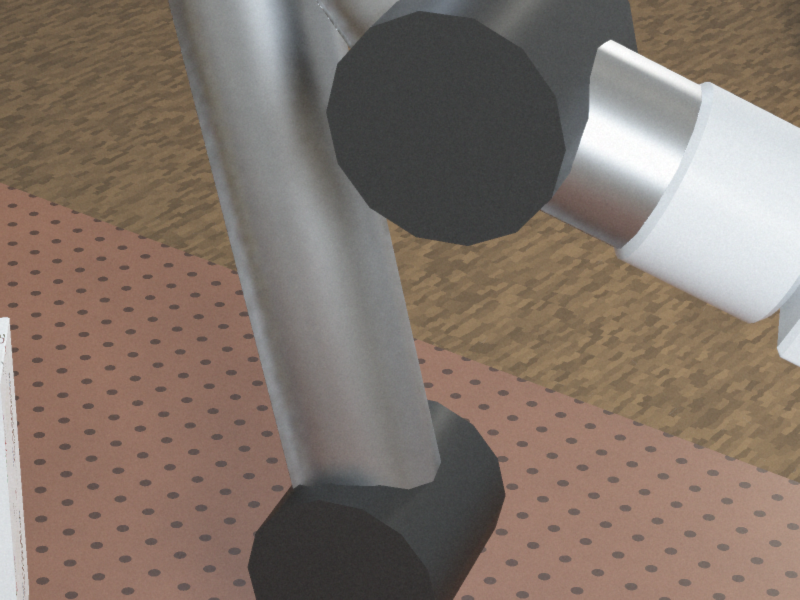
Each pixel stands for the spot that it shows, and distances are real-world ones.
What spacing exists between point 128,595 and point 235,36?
1.436ft

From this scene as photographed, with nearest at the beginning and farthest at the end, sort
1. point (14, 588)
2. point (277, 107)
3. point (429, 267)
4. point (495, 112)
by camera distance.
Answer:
1. point (495, 112)
2. point (277, 107)
3. point (14, 588)
4. point (429, 267)

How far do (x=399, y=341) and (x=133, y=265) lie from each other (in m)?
0.636

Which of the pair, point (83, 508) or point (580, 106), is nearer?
point (580, 106)

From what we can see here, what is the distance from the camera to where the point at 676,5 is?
378.1cm

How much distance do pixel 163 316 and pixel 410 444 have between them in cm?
55.7

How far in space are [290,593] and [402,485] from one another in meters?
0.070

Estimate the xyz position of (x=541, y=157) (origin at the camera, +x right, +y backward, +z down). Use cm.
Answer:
(4.8, -77.6, -4.9)

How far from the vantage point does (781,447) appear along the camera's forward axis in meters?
2.568

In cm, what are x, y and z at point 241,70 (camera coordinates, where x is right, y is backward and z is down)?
(-6.2, -89.5, -9.0)

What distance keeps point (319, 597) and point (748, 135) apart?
0.991ft

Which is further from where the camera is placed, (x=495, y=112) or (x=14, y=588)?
(x=14, y=588)

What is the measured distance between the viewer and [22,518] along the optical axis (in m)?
1.199

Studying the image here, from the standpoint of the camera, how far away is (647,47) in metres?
3.616

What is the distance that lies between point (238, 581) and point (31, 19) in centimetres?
255.6

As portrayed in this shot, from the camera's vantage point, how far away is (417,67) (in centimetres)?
77.7

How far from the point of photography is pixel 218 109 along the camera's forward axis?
35.77 inches

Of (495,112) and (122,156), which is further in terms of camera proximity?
(122,156)

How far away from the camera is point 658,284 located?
290.8cm

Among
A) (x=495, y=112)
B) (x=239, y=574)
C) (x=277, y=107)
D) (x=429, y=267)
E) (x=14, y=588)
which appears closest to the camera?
(x=495, y=112)

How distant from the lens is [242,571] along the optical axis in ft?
4.106

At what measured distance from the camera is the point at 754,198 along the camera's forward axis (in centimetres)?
80.1

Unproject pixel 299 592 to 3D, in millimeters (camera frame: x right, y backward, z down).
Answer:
(-44, -986, 127)
